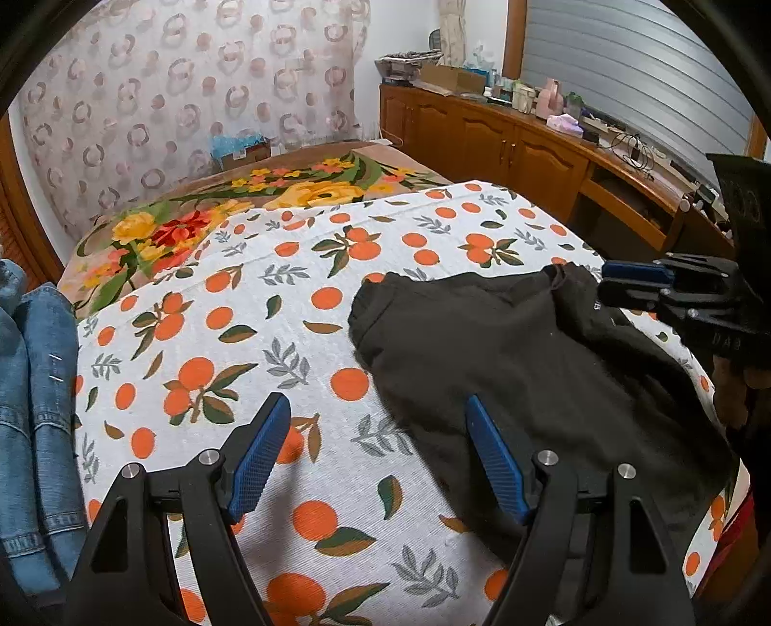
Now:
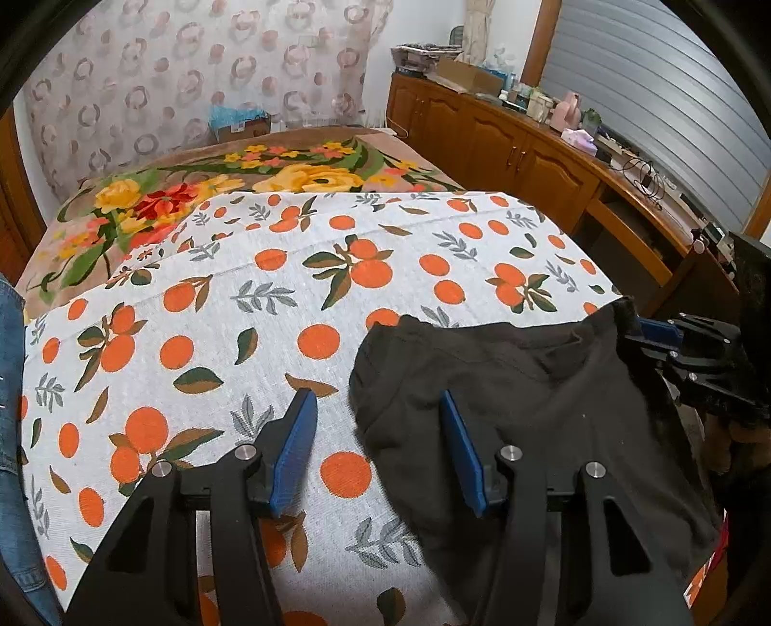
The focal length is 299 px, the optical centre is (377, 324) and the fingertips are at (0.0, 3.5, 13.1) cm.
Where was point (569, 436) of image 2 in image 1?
[539, 353]
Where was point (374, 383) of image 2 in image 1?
[363, 313]
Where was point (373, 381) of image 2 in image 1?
[362, 313]
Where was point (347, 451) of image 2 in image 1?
[350, 367]
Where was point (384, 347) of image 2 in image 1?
[371, 293]
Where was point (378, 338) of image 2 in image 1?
[368, 289]
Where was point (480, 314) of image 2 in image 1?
[452, 270]
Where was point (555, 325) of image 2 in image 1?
[521, 274]
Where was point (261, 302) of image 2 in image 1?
[282, 278]
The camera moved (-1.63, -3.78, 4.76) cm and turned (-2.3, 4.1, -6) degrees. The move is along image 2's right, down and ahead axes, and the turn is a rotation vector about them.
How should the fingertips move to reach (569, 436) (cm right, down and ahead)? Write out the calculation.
Same point in image 1: (539, 353)
Lens distortion: too large to triangulate
Depth: about 11.8 cm
Right of the camera: about 9.5 cm
Down from the camera: about 5.6 cm
Offset = (right, down, depth) - fingertips = (9.5, 5.6, 11.8) - (0.0, 3.5, 13.1) = (9.5, 2.1, -1.3) cm
Between the fingers? no
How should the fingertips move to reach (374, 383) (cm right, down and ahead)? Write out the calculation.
Same point in image 1: (363, 313)
Lens distortion: small
Corrected for the turn = (363, 313) rotated by (2.3, -4.1, 6) degrees = (343, 298)
Shift in y = 298 - 383 = -85 px
Pixels from centre = 298 - 324 = -26 px
Depth = (focal length * move down - pixels from centre * move ahead) / shift = (299 * (-3.78) - (-26) * 4.76) / (-85) = (-1130.22 - (-123.76)) / (-85) = -1006.46 / (-85) = 11.8 cm
Right of the camera = (x - centre x) * depth / focal length = (374 - 377) * 11.8 / 299 = -0.1 cm
Down from the camera = (y - centre y) * depth / focal length = (383 - 324) * 11.8 / 299 = 2.3 cm
Offset = (right, down, depth) - fingertips = (-0.1, 2.3, 11.8) - (0.0, 3.5, 13.1) = (-0.1, -1.2, -1.3) cm
Between the fingers? maybe
